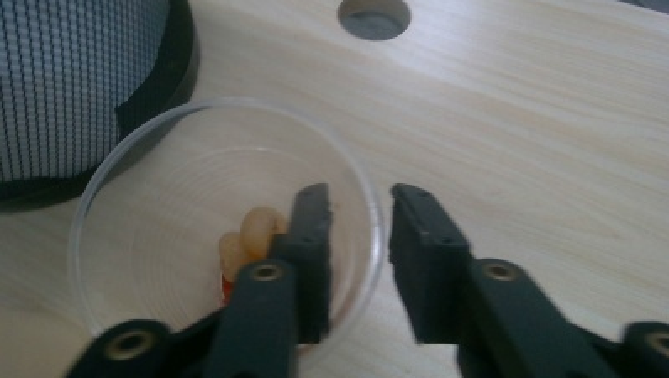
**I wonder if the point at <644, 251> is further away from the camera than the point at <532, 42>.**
No

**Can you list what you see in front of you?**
A clear round container with beige and red items inside, a dark-rimmed mesh object, a pale wood-grain surface with a round hole, and my black gripper fingers.

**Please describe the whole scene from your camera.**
My two black gripper fingers reach in from the bottom, with one of them over a clear round container that holds rounded beige pieces and something red. A grey mesh object with a dark border is at the upper left. Everything is on a pale wood-grain surface that has a round hole near the top.

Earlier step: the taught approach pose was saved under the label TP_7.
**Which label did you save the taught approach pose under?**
TP_7

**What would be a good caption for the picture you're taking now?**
A robot gripper at a clear container of small beige and red items on a light wood-grain surface.

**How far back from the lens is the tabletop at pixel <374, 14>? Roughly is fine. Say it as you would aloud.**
Two hundred fifty millimetres

